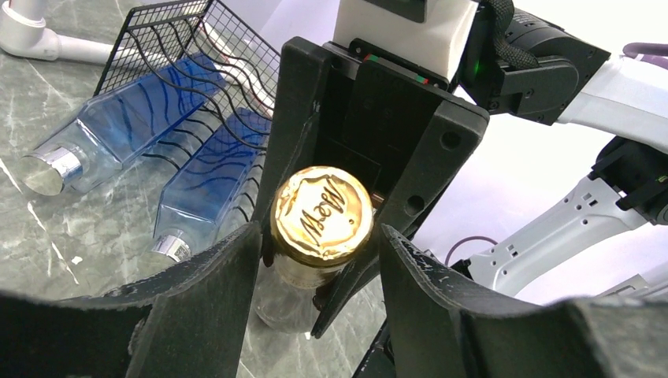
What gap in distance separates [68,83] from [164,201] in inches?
9.51

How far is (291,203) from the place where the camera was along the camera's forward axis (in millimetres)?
89

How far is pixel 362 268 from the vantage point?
157mm

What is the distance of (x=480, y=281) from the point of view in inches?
18.34

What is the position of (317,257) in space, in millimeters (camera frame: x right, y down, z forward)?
(-4, 16, 85)

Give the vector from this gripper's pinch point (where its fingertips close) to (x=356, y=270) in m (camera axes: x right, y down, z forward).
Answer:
(0.017, 0.019, 0.007)

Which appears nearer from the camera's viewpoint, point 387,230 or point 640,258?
point 387,230

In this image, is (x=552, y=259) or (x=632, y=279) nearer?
(x=552, y=259)

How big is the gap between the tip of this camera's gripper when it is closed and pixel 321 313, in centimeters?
4.3

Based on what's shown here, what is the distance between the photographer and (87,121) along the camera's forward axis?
0.890 ft

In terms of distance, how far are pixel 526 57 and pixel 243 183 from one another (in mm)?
279

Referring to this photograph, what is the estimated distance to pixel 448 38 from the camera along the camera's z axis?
0.14 meters

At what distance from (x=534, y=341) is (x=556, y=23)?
0.79m

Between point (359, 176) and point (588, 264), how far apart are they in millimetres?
724

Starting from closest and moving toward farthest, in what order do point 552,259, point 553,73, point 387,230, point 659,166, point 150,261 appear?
point 387,230, point 553,73, point 150,261, point 659,166, point 552,259

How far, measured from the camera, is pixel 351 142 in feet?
0.59

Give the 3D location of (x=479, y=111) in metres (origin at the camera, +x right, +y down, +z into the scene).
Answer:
(0.060, -0.033, 0.140)

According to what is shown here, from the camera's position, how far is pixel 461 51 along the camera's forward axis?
15.1cm

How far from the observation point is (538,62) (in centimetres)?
20.9

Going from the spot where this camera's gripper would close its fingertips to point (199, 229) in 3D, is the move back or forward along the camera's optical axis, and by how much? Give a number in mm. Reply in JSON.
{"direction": "forward", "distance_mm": 135}

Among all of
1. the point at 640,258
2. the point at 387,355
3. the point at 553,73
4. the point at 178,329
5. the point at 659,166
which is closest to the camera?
the point at 178,329

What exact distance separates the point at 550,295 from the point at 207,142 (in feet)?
2.48

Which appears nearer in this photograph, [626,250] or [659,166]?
[659,166]

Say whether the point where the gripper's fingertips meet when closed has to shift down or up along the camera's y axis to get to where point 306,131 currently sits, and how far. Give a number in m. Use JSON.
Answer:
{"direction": "up", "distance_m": 0.045}

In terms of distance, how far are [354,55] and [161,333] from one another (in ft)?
0.46

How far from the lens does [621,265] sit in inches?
26.10

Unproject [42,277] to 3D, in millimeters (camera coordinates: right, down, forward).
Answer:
(-220, 66, 255)
